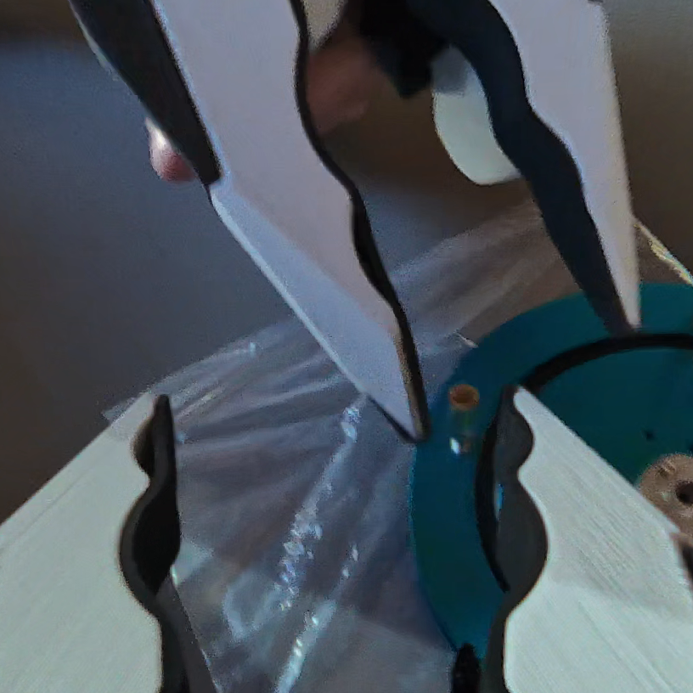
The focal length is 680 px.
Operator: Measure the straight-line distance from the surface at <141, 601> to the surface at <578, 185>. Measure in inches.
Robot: Straight line: 4.6 in.
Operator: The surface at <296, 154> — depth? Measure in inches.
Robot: Close to 5.4 in.
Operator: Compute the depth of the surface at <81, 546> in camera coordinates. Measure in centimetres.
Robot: 8.8 cm.
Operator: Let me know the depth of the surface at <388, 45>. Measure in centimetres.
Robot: Close to 18.5 cm.
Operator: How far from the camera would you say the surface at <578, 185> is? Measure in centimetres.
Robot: Approximately 14.6 cm.
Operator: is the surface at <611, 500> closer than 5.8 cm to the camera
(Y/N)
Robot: N
